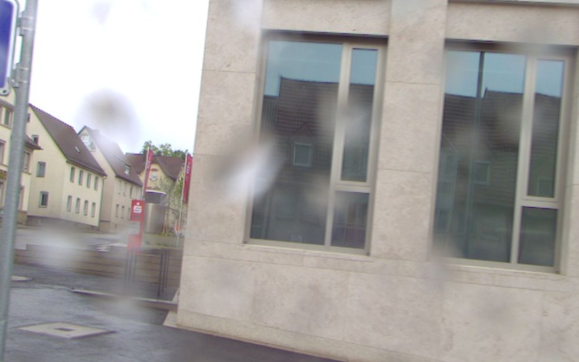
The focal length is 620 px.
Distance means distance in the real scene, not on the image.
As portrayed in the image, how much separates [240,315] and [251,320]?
0.62ft

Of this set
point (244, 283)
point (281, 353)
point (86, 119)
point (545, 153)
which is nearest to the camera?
point (86, 119)

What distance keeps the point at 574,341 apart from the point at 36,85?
24.6 feet

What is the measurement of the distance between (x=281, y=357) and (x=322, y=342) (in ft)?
2.27

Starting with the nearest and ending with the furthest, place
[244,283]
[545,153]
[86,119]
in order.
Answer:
1. [86,119]
2. [244,283]
3. [545,153]

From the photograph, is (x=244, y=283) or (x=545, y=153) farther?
(x=545, y=153)

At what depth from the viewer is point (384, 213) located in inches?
355

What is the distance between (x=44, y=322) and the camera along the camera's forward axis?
8.19 m

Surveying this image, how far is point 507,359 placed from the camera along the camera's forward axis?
853cm

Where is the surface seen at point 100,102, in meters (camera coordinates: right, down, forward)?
(-1.66, -0.65, 5.53)

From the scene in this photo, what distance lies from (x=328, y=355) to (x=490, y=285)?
2.51 metres

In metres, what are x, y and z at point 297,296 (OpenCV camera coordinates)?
(0.11, 1.63, 8.97)

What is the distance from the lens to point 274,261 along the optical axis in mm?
9108

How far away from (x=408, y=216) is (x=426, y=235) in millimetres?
365

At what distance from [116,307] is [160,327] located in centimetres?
194

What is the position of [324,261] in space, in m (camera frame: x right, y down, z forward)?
(0.51, 1.15, 9.04)

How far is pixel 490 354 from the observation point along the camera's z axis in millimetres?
8588

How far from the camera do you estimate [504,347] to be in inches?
337

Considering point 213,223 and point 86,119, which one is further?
point 213,223

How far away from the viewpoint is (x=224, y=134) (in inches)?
373

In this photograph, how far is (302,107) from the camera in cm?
965

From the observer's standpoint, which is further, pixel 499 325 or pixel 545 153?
pixel 545 153

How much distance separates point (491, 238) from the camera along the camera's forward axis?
33.1m
